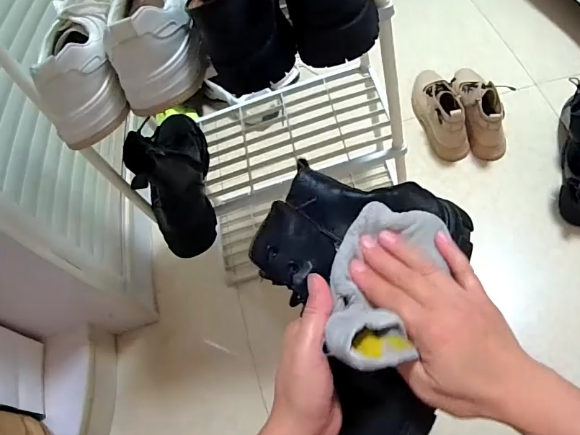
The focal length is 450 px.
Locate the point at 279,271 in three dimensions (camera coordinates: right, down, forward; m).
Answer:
(-0.008, 0.039, 0.324)

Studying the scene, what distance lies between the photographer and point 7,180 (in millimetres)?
588

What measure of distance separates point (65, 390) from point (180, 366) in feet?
0.855

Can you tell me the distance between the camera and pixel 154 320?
0.881 metres

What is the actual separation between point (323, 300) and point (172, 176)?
0.994 ft

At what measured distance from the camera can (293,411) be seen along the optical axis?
0.286 meters

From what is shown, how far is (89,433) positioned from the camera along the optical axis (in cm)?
77.6

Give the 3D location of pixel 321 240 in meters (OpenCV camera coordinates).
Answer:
(0.025, 0.018, 0.347)

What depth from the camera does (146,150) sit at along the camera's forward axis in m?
0.527

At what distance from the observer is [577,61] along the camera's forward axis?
882 mm

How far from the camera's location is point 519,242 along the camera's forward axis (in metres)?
0.767

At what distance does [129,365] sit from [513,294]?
78.7 centimetres

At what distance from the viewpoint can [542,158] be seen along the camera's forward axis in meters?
0.819

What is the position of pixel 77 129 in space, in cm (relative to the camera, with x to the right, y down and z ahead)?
(-21.9, -8.7, 40.7)

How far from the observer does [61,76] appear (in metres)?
0.355
